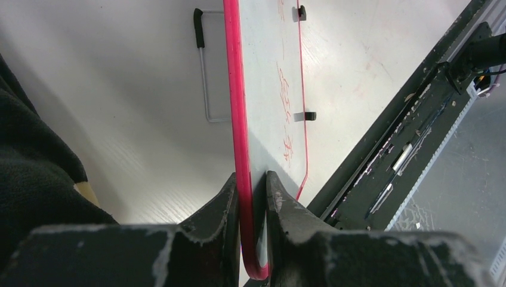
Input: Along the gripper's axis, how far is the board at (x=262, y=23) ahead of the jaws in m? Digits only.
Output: 0.071
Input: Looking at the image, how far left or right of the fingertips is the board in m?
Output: right: 0.006
